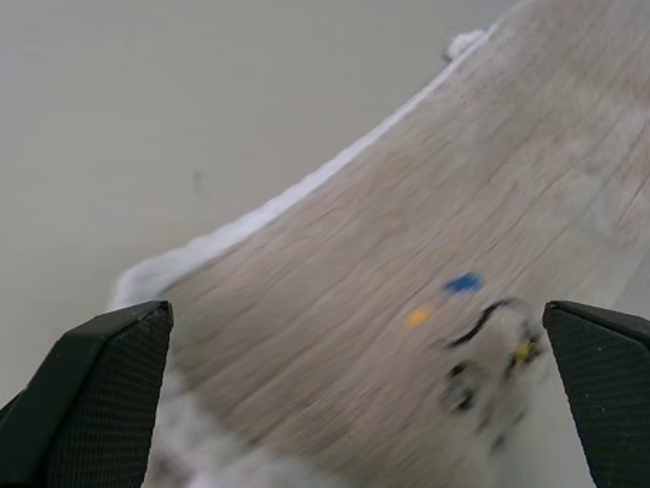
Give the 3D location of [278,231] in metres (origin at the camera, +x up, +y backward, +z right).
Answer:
(0.003, -0.150, -0.012)

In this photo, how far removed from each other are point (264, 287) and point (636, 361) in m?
0.08

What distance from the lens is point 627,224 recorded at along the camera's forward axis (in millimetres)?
183

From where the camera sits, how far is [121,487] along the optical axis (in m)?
0.07

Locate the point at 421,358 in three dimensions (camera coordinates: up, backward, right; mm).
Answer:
(-26, -128, 22)

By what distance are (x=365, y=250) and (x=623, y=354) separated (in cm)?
7.6

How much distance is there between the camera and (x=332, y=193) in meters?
0.16

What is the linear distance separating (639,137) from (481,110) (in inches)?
2.32

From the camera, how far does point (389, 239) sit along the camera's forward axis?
153mm

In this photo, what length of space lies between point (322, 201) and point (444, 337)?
2.07 inches

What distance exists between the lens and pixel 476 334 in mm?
135

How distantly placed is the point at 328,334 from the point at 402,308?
21mm

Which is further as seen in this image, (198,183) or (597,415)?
(198,183)

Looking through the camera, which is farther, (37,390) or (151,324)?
(151,324)

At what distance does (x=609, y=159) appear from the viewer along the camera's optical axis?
19.7 cm

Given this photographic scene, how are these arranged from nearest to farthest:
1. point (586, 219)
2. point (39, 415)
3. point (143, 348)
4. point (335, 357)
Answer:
point (39, 415) → point (143, 348) → point (335, 357) → point (586, 219)

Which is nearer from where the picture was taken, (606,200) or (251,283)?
(251,283)

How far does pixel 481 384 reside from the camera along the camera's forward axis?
12.7cm

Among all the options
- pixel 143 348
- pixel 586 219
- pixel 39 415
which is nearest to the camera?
pixel 39 415

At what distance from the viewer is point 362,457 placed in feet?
0.36

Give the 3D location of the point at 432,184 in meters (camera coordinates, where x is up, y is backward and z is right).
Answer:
(0.018, -0.173, 0.032)

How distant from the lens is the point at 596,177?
0.19 metres
